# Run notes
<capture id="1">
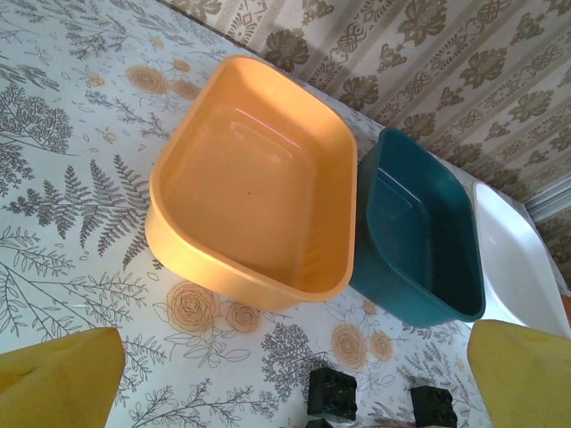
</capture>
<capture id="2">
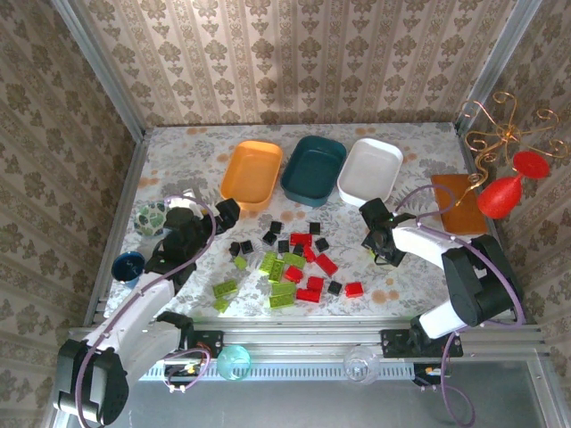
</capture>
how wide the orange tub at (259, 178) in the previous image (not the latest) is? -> The orange tub at (259, 178) in the previous image (not the latest): about 161 mm.
